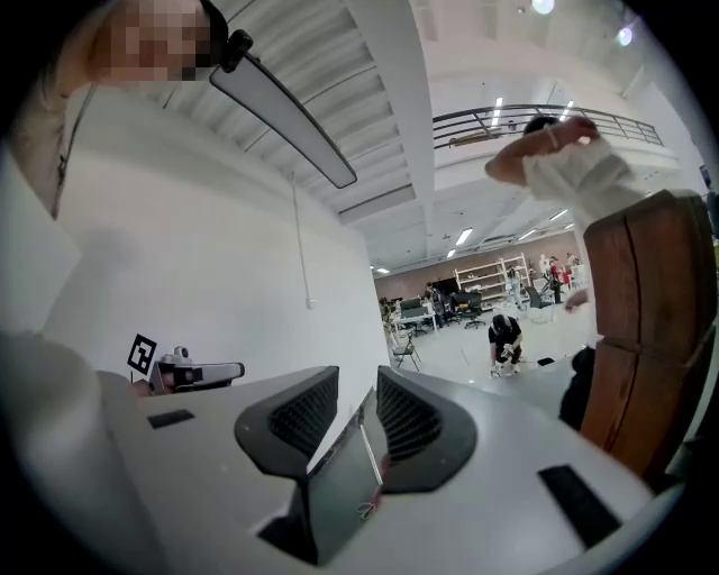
[request] If I drew a straight line from pixel (476,339) to pixel (433,276), how long would it be, in meters? Just the number.
[reply] 2.52
[request] am i right that pixel (420,359) is further from camera than pixel (210,338)
Write 1 for yes and 0 for no.
[reply] 1
[request] Which sits further from the lens, pixel (476,339) or pixel (394,166)?
[reply] pixel (476,339)
[request] Camera-to-pixel (469,267) range, in meters? Just the number.
[reply] 5.31
[request] What's the depth of pixel (449,366) in this frame, in meters? Just the number.
[reply] 2.77
[request] Pixel (433,276) — depth, in meters? Just the number.
[reply] 5.50
